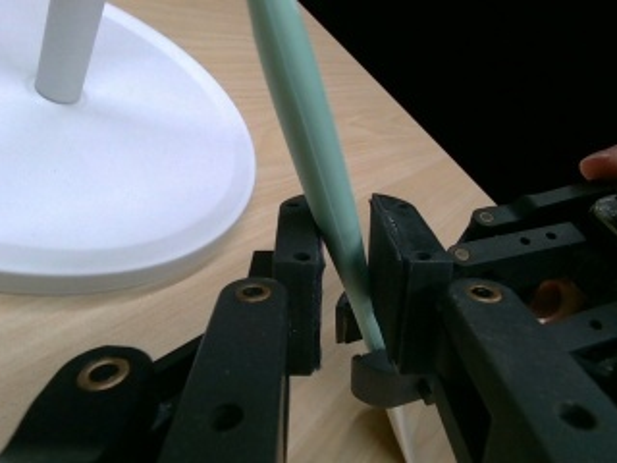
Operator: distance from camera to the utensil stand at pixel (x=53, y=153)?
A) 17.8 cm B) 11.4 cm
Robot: A
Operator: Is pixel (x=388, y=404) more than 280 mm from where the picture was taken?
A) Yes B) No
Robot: B
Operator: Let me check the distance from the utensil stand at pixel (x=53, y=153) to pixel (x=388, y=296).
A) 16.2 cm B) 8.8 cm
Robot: A
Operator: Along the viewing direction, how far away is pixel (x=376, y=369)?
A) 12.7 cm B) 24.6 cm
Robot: A
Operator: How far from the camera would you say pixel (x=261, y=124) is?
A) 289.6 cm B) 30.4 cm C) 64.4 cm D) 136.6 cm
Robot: B
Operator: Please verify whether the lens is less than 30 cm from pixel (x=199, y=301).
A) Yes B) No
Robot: A
